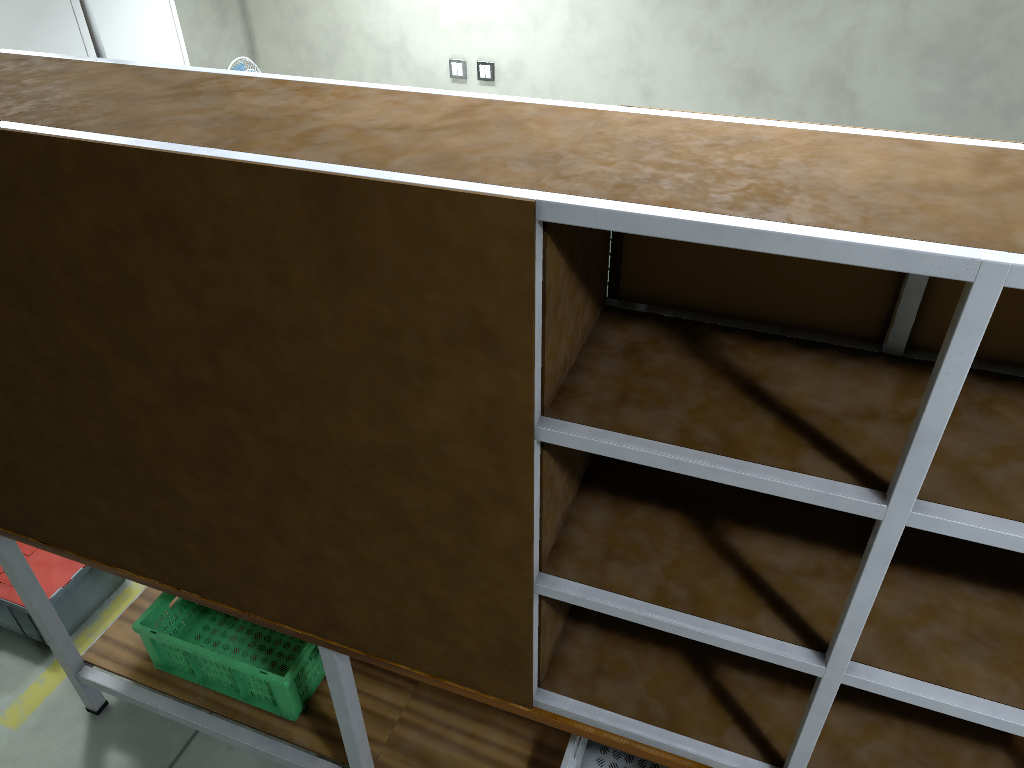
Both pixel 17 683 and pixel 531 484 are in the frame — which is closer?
pixel 531 484

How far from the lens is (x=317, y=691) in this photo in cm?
206.1

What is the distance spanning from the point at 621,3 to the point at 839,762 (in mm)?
2910

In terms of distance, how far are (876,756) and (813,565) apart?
0.354 metres

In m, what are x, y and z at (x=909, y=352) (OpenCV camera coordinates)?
(0.565, -0.045, 1.088)

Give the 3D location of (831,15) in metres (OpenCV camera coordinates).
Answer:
(1.218, -1.404, 2.916)

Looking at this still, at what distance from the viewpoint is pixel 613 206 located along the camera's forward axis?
771 millimetres

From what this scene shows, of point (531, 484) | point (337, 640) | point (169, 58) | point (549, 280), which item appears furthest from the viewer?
point (169, 58)

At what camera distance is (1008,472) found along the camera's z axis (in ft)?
2.901

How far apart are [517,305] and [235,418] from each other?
21.37 inches

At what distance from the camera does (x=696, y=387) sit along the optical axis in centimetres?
102.7

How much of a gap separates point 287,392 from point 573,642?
711mm

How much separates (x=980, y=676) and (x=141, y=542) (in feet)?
4.687

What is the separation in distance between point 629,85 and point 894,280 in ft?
8.370

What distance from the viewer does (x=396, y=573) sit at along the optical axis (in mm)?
1242

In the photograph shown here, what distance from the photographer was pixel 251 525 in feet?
4.324

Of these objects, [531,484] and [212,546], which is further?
[212,546]

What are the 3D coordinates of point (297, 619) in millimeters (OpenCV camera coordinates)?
(-405, 444, 1444)

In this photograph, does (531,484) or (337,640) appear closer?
(531,484)

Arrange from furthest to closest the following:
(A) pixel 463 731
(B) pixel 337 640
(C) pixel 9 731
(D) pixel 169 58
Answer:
(D) pixel 169 58, (C) pixel 9 731, (A) pixel 463 731, (B) pixel 337 640

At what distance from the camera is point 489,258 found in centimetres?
84.1

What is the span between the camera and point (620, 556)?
117.9 cm

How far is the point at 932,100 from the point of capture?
295.2 centimetres
